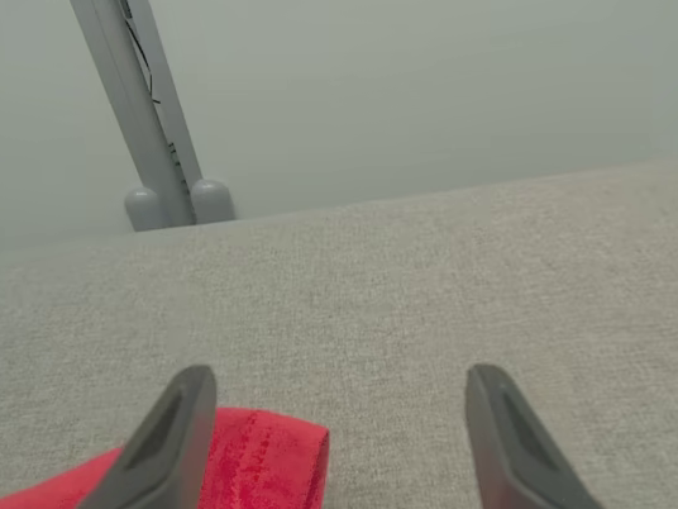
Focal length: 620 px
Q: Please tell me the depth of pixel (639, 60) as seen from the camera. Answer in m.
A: 0.593 m.
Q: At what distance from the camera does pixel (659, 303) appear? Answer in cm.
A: 23.0 cm.
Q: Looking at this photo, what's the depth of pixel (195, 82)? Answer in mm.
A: 601 mm.
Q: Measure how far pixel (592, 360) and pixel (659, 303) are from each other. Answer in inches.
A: 1.7 in.
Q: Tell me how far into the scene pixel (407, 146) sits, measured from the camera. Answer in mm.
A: 641 mm.
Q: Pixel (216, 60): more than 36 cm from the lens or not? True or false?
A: True.
